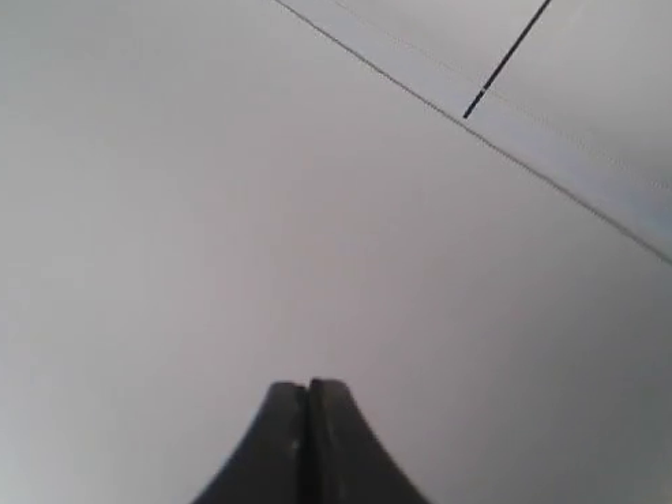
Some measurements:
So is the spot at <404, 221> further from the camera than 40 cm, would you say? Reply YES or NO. YES
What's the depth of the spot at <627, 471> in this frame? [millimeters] 815 mm
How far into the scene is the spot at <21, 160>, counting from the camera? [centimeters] 90.8 cm
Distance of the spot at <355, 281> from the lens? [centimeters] 84.5 cm
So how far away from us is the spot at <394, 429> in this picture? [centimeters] 81.5 cm
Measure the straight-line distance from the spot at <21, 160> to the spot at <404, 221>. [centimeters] 52.6 cm
